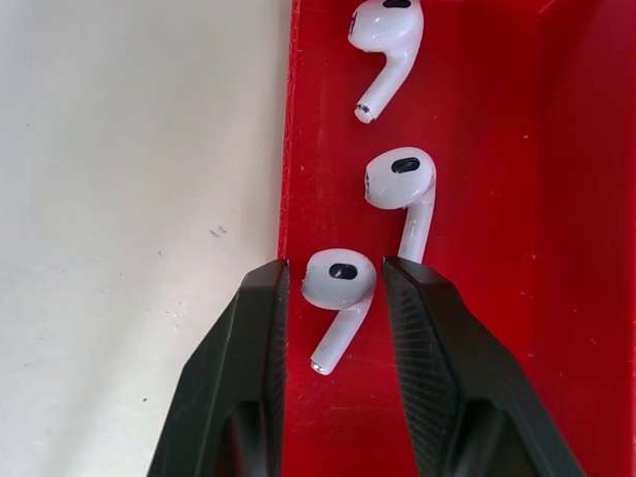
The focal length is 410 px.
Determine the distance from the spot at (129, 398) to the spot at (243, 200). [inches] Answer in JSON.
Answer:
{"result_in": 2.8}
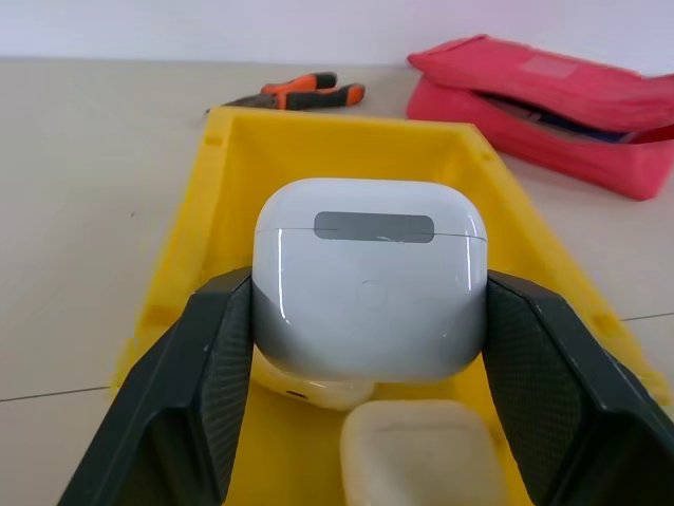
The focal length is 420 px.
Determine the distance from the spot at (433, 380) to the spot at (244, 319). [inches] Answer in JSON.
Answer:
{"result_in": 1.6}
